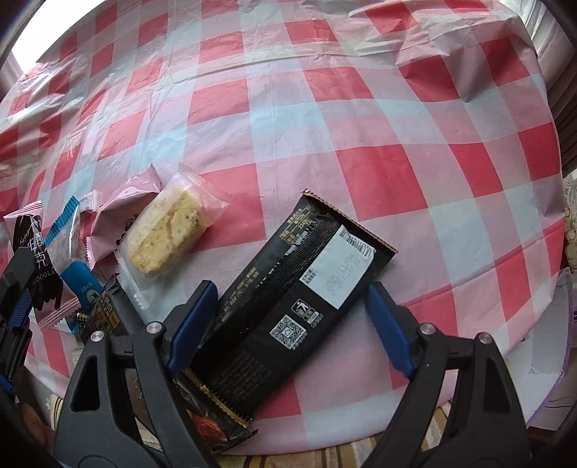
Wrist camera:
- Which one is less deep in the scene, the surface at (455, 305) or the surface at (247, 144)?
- The surface at (455, 305)
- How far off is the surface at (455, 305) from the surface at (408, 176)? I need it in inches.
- 3.8 in
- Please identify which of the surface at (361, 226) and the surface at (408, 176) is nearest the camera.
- The surface at (361, 226)
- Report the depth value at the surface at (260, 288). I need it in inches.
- 4.3 in
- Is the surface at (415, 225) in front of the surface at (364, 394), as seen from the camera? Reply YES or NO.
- NO
